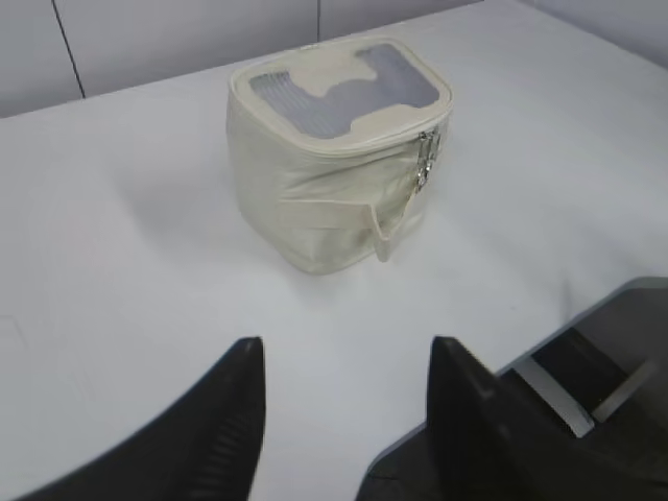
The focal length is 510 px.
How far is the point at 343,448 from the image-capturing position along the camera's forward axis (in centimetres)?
34.6

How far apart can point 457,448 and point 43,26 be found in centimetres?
64.4

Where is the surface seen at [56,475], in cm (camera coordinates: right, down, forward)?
(-17.4, 15.2, 32.5)

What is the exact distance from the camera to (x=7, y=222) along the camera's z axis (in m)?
0.472

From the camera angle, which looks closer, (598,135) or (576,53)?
(598,135)

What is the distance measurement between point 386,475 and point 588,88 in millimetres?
597

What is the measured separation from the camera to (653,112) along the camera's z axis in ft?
2.206

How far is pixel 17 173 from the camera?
52.1 centimetres

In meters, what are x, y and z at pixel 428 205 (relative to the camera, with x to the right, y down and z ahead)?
(0.096, -0.029, 0.523)

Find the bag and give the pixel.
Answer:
[334, 156]

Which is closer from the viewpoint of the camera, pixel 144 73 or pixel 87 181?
pixel 87 181

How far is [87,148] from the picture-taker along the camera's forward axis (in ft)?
1.819

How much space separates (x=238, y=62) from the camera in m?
0.700

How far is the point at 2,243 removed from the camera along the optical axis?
1.494 ft

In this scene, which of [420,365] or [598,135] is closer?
[420,365]

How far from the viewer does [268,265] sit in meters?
0.454

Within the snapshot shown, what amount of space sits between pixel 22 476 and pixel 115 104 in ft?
1.403

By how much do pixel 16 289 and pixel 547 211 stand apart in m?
0.492
